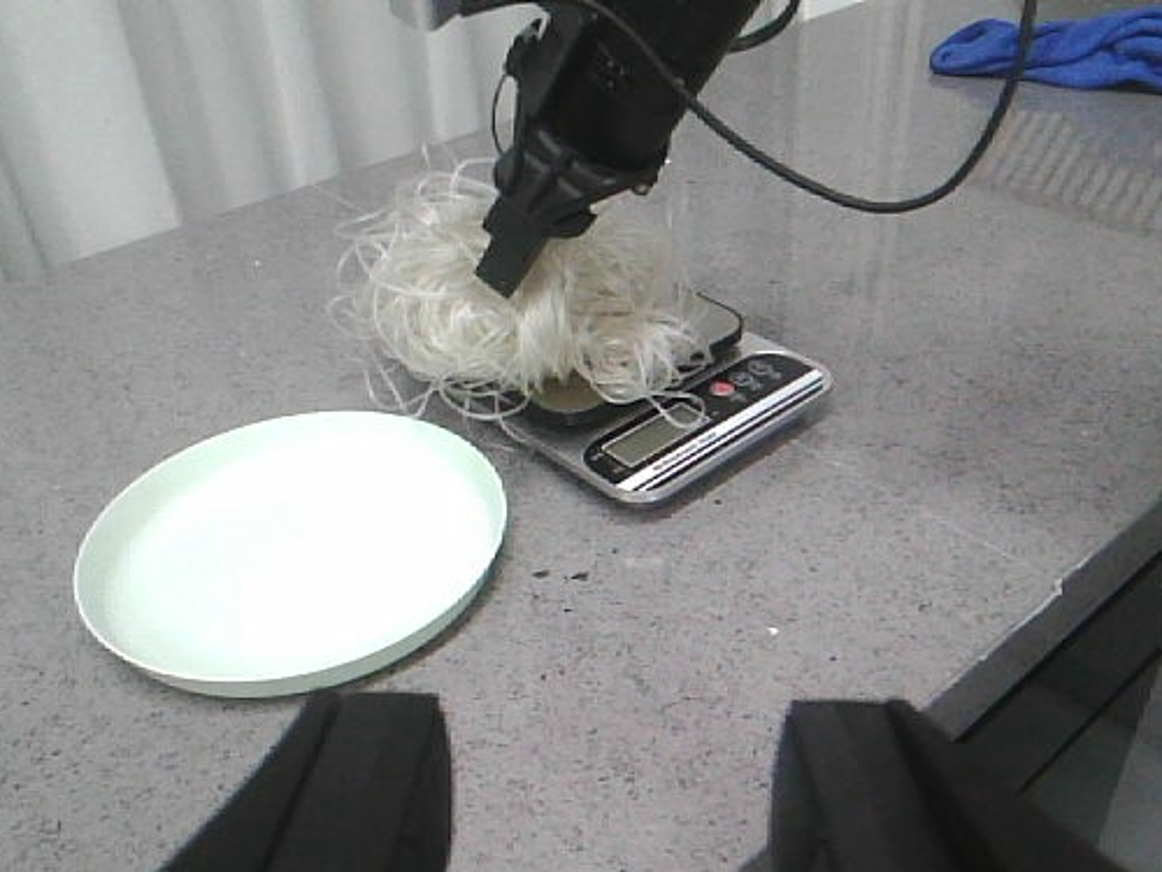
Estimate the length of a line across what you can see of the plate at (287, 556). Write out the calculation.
Real span ≈ 17.8 cm
Edge pixels: (80, 608), (504, 502)
Apparent span = √((504 − 80)² + (608 − 502)²) = 437 px
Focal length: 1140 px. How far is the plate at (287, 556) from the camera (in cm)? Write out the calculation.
Depth = focal length × real span / apparent span = 1140 × 17.8 / 437 = 46.4 cm
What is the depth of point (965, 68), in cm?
100.3
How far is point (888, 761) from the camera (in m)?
0.10
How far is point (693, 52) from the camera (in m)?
0.42
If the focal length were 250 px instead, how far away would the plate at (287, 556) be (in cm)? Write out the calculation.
Depth = focal length × real span / apparent span = 250 × 17.8 / 437 = 10.2 cm
